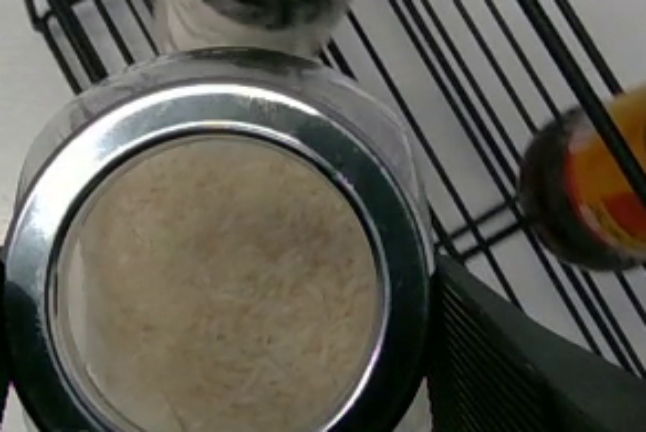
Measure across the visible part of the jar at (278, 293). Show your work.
Real size ≈ 6.3 cm
Edge pixels: (7, 293), (428, 293)
Apparent size = 428 - 7 = 421 px
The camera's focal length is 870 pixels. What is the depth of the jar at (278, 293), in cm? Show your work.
Depth = focal length * real size / apparent size = 870 * 6.3 / 421 = 13.0 cm
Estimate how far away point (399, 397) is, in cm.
12.8
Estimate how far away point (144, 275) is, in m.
0.134
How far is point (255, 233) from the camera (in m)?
0.134
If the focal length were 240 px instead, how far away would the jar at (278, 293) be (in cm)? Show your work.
Depth = focal length * real size / apparent size = 240 * 6.3 / 421 = 3.6 cm
